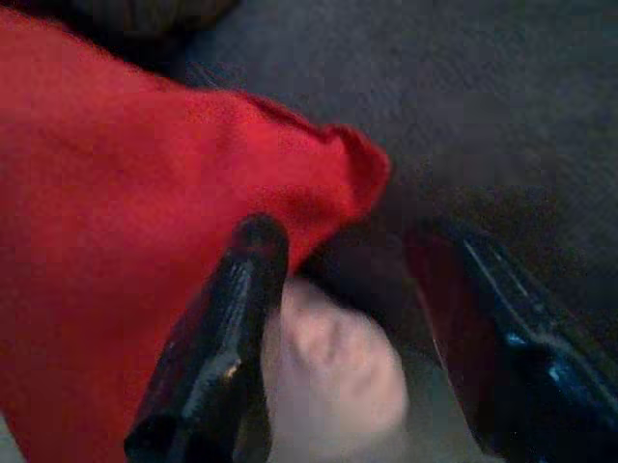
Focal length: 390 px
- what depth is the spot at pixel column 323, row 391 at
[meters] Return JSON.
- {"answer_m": 0.233}
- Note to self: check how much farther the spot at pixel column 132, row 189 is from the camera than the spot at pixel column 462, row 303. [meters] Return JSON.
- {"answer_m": 0.078}
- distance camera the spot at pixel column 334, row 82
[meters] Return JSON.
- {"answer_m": 0.214}
